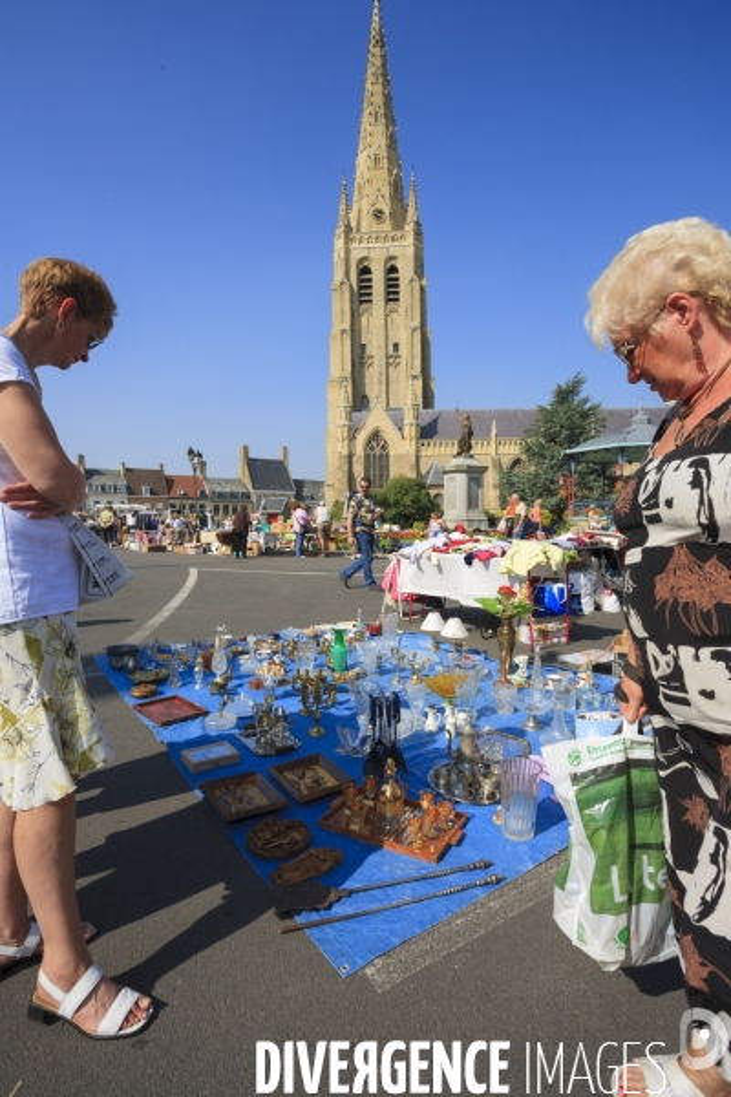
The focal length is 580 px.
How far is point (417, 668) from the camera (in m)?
6.006
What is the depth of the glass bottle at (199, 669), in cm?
559.0
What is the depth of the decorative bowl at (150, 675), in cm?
573.8
